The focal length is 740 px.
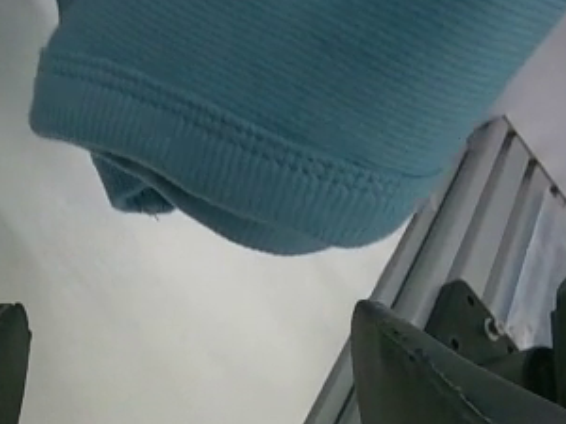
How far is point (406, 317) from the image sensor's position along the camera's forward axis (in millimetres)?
414

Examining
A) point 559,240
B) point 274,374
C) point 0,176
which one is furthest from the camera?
point 559,240

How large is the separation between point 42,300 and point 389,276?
0.734ft

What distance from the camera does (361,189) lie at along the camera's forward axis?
5.48 inches

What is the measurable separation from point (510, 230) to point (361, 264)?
187 mm

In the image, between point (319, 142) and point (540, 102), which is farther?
point (540, 102)

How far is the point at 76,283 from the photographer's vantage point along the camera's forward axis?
0.882ft

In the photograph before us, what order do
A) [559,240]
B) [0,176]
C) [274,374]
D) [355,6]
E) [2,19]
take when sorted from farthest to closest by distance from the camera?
[559,240] > [274,374] > [2,19] > [0,176] > [355,6]

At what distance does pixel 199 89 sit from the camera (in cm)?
13.8

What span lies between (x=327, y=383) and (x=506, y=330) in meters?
0.164

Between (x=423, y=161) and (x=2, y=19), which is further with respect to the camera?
(x=2, y=19)

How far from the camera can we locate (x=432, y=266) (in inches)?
17.96

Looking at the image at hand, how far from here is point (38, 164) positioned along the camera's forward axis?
27.8cm

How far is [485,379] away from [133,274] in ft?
0.669

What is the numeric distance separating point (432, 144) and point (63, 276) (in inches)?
6.67

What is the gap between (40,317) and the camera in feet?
0.828

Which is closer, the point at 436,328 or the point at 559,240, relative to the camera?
the point at 436,328

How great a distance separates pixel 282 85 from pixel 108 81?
0.035m

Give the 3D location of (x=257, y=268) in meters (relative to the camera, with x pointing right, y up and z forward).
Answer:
(-0.013, -0.026, 0.346)

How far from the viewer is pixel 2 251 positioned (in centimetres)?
25.1

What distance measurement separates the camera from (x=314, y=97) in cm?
13.5

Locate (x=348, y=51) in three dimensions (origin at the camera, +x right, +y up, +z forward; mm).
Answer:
(11, 28, 132)

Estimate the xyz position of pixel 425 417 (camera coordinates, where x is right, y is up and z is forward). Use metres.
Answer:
(0.020, -0.029, 0.106)
